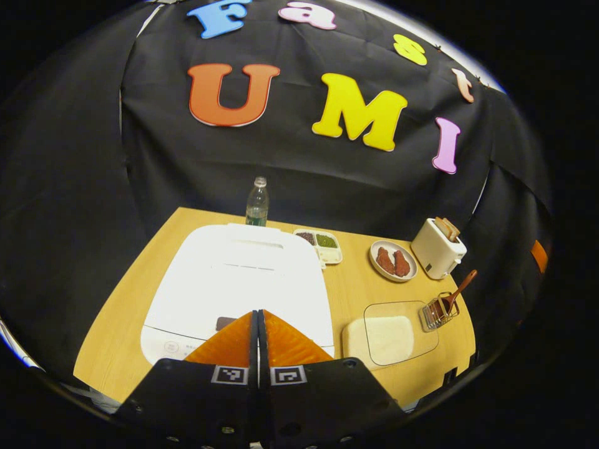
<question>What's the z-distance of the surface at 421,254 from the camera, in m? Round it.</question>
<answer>about 0.63 metres</answer>
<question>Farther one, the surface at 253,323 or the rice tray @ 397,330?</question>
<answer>the rice tray @ 397,330</answer>
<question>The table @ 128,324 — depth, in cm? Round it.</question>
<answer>about 24 centimetres</answer>
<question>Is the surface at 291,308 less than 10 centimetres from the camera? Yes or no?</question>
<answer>no</answer>
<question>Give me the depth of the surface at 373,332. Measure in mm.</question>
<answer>about 333 millimetres</answer>
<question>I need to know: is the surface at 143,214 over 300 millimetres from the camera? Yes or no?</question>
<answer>yes</answer>
